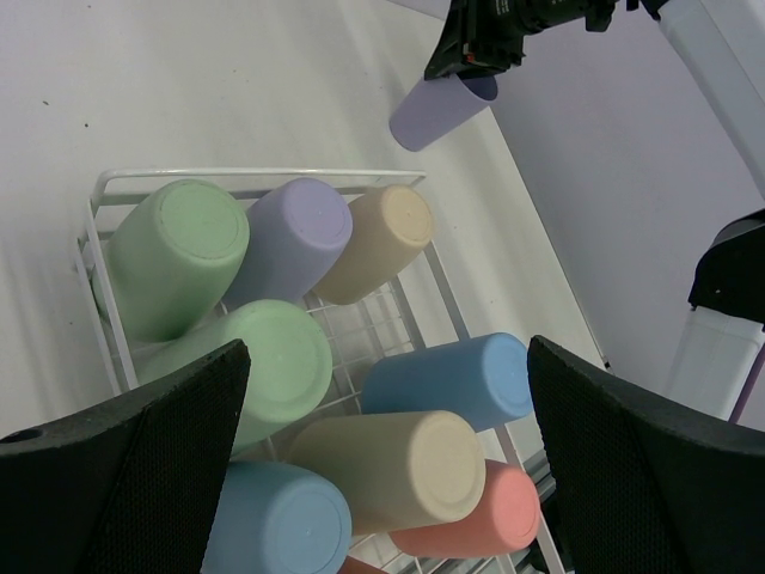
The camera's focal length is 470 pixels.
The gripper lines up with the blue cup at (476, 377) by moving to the right.
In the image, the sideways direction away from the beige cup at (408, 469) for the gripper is left.
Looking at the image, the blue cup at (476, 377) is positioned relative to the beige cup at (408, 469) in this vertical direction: up.
